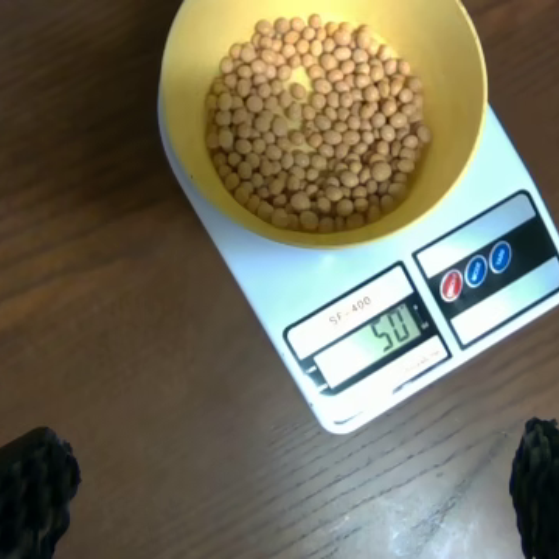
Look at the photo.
Is the white scale located at (261, 288) still farther away than 30 centimetres along the line the tool tip is pointing?
=> No
The pale yellow bowl located at (465, 93): still ahead of the fingertips after they advance 8.9 centimetres in the direction they face?
=> Yes
how much left or right till im lined up with the pale yellow bowl located at (465, 93)
Give it in centimetres. No need to be exact.
=> Right by 7 centimetres
Vertical offset of the pale yellow bowl located at (465, 93) w.r.t. gripper axis, tool frame. Give it in centimetres. No need to be exact.
=> Up by 5 centimetres
